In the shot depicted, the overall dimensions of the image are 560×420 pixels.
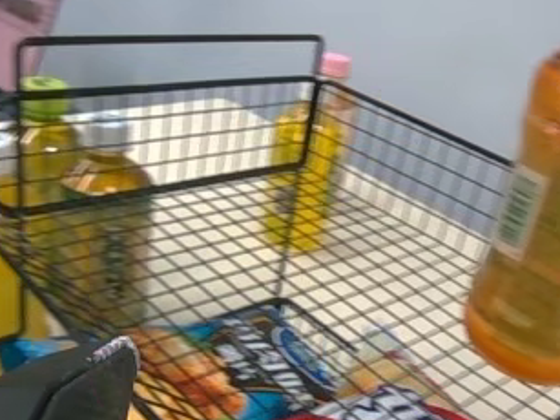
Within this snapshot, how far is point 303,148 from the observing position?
0.43m

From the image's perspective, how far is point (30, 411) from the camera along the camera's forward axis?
7.1cm

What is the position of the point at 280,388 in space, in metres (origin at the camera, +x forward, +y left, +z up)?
(0.363, 0.000, -0.092)

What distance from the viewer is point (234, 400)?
0.34 m

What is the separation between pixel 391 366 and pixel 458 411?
45mm

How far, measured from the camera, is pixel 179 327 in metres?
0.38

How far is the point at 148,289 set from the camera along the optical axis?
0.49m

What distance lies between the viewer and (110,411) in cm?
9.0

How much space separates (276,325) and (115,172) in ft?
0.45

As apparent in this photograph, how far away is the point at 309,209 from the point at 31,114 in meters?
0.27

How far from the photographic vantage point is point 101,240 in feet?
1.48

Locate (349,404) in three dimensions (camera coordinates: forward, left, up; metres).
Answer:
(0.311, -0.031, -0.087)

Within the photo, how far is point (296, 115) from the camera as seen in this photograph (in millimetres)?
608

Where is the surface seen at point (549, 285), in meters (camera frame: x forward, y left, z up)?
(0.238, -0.093, -0.026)

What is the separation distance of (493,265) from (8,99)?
0.668 feet

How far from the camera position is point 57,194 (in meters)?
0.43
